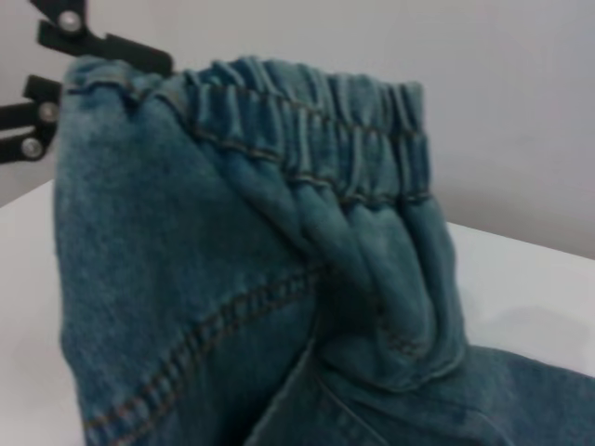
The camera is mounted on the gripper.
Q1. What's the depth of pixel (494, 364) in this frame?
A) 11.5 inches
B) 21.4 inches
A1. A

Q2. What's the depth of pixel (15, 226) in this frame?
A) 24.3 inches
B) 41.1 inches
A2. A

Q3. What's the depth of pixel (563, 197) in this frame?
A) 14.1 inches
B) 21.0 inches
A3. A

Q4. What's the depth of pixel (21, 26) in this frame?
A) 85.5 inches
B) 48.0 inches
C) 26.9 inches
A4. C

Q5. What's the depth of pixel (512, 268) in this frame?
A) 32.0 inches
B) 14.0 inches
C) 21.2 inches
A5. B

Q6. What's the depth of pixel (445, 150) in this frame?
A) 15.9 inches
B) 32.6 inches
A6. A

